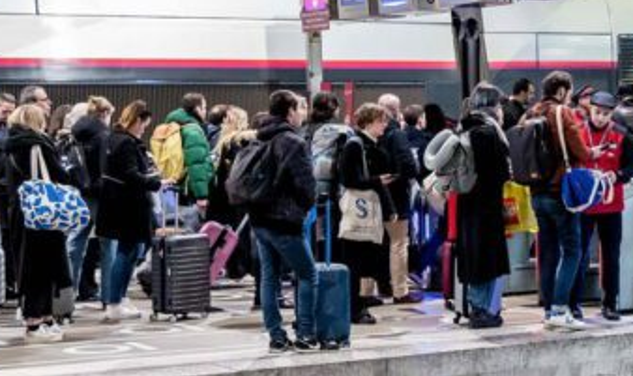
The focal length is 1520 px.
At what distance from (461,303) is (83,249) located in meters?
3.46

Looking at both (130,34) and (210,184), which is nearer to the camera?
(210,184)

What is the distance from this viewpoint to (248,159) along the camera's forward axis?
996 centimetres

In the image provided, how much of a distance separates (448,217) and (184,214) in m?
4.02

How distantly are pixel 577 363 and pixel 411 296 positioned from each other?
10.8 ft

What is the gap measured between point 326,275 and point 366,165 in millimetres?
1367

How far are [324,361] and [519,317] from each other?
9.16 ft

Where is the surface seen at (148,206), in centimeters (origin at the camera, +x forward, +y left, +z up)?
(1183, 129, -14)

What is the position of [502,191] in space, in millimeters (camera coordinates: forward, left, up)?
(11137, -1366, -27)

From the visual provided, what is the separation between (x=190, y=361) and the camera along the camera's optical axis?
955 cm

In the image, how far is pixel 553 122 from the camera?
35.9ft

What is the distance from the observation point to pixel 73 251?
13.0 m

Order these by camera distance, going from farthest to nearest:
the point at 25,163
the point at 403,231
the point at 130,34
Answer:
1. the point at 130,34
2. the point at 403,231
3. the point at 25,163

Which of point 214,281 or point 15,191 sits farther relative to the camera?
point 214,281

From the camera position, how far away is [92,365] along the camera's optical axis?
9.59 metres

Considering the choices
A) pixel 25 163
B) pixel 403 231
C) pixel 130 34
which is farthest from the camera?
pixel 130 34

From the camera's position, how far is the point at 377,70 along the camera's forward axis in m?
19.7

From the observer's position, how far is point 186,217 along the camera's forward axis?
49.6 feet

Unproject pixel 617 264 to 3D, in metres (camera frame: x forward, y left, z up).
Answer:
(11.48, -2.27, -0.58)

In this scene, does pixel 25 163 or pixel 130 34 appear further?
pixel 130 34

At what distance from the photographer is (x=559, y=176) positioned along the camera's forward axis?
10.9 m

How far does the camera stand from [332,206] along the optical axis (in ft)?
38.8

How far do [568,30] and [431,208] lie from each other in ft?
25.3
